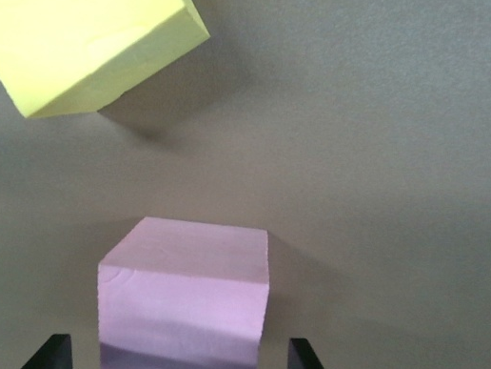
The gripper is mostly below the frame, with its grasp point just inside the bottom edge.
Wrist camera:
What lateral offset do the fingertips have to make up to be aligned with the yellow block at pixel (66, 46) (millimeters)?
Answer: 31 left
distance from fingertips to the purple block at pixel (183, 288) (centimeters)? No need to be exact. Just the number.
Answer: 5
